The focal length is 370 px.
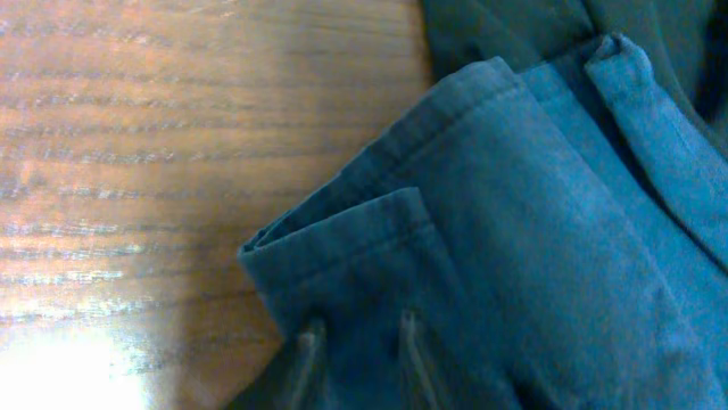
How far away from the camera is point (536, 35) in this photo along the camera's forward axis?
0.450 feet

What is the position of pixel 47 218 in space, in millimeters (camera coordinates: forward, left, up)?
(91, 78, -4)

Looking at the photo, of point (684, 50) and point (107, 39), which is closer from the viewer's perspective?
point (107, 39)

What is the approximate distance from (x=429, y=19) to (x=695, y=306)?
0.144 meters

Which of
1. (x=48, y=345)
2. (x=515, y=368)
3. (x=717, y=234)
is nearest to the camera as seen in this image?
(x=48, y=345)

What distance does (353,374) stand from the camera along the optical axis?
4.16 inches

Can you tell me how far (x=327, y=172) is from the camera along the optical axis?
0.381 ft

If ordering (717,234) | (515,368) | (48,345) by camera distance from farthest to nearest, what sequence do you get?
(717,234) > (515,368) > (48,345)

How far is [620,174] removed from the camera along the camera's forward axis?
13.6 cm

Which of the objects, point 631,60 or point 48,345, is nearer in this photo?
point 48,345

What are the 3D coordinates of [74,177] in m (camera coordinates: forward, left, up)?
(0.093, 0.073, 0.007)

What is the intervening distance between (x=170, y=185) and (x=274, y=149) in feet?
0.100

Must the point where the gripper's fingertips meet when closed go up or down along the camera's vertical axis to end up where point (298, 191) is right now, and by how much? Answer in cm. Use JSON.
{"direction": "up", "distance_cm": 3.8}

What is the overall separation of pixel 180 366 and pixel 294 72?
9.0cm

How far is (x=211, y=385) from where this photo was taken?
0.099m

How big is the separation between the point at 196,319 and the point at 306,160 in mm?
55

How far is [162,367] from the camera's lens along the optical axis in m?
0.096

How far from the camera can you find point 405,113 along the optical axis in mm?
118

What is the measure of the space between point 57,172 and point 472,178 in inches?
4.48

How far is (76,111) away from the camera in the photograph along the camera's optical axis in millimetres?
95

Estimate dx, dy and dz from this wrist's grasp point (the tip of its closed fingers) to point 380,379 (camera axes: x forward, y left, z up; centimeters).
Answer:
(1.2, -0.6, -1.6)

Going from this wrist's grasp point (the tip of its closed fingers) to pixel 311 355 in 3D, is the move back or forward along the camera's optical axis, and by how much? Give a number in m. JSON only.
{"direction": "back", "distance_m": 0.022}

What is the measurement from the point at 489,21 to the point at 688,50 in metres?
0.087

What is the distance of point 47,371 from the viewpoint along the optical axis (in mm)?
87

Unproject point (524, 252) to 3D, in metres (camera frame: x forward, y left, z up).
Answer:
(0.115, -0.051, -0.015)

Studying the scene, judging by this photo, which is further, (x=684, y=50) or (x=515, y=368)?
(x=684, y=50)

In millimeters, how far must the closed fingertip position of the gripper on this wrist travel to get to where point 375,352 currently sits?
15
